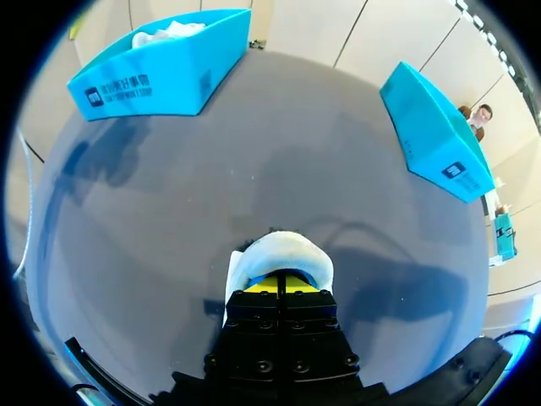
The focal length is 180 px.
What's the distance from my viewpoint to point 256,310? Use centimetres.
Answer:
Close to 7.2 centimetres.
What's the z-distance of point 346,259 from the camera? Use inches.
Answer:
Estimated at 8.3 inches.
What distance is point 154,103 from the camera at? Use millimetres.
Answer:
Depth: 199 millimetres.
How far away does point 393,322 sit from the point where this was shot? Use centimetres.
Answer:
Around 19.0 centimetres.
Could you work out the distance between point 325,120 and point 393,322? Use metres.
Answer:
It's about 0.357 metres.
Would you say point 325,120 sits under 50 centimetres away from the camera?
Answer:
yes
